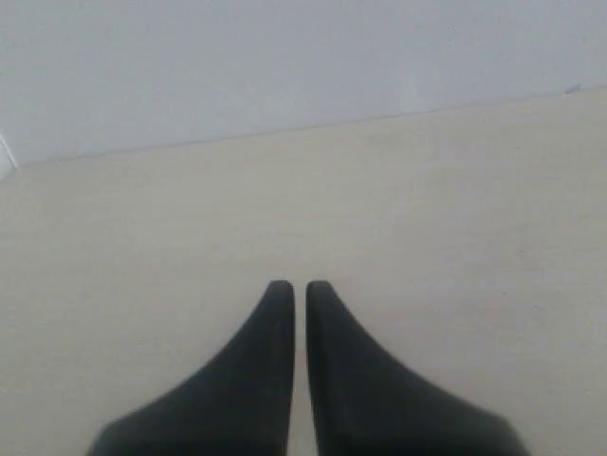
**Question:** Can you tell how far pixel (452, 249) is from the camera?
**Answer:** 0.412 meters.

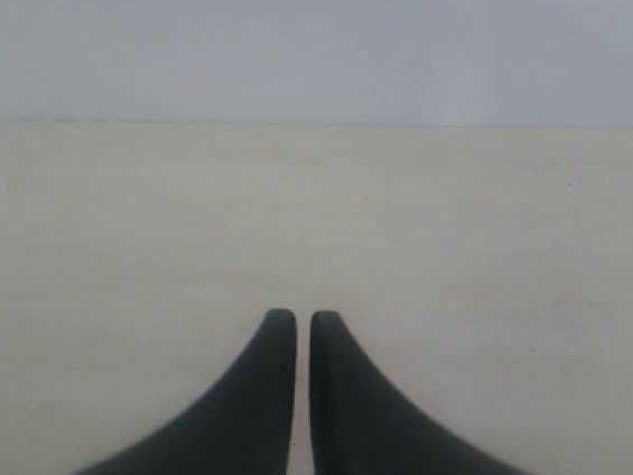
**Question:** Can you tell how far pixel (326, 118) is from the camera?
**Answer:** 0.643 meters.

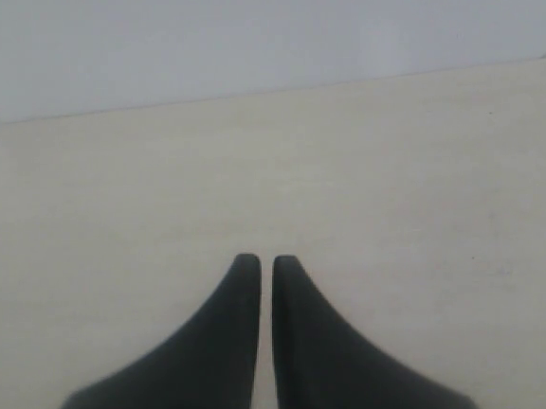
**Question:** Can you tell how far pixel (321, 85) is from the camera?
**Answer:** 0.641 meters.

